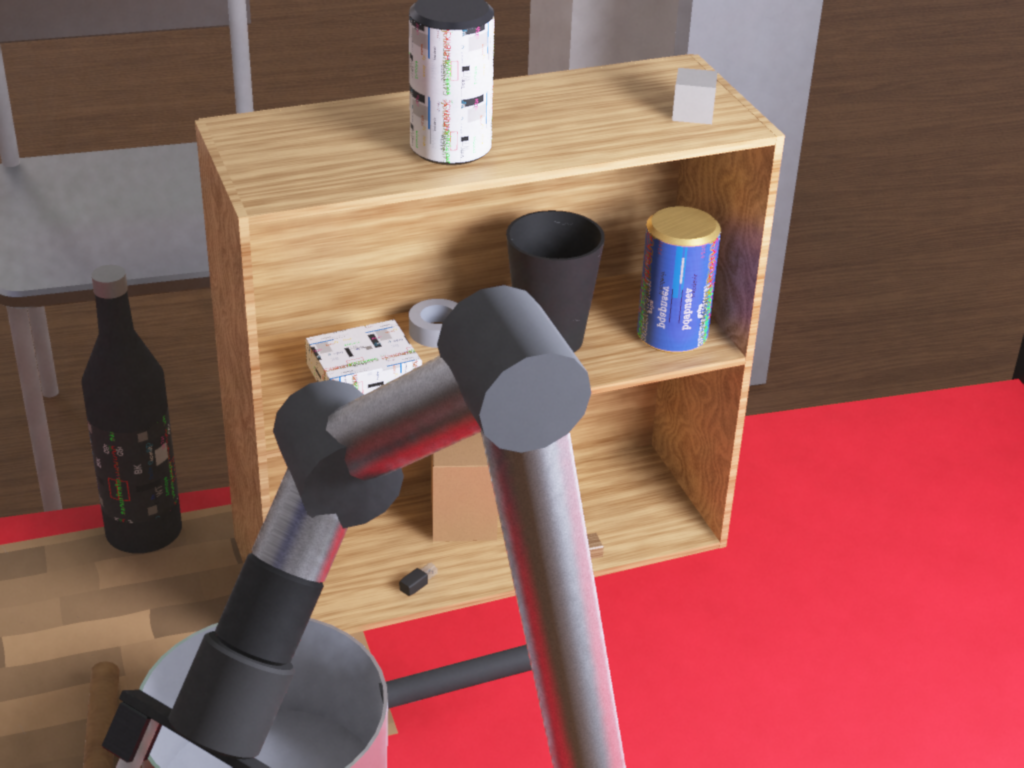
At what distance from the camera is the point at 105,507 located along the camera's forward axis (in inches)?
61.73

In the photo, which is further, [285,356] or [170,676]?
[285,356]

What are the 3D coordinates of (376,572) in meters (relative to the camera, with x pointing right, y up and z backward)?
(-0.132, -0.183, -1.565)

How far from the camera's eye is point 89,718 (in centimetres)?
138.5

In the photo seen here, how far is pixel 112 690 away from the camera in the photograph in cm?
141.2

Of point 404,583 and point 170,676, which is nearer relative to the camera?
point 170,676

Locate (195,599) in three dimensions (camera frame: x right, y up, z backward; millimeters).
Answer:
(-302, -206, -1538)

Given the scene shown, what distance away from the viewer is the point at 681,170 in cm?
154.2

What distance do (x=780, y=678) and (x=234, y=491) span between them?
543mm

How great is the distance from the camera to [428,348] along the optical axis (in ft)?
4.857

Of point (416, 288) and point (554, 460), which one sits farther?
point (416, 288)

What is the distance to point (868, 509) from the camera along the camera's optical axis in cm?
167.7

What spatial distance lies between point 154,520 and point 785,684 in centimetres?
62.3

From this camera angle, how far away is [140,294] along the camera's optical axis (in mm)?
2344

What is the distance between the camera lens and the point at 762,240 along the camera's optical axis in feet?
4.624

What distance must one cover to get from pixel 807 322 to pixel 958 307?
317 millimetres

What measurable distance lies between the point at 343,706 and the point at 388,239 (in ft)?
1.380
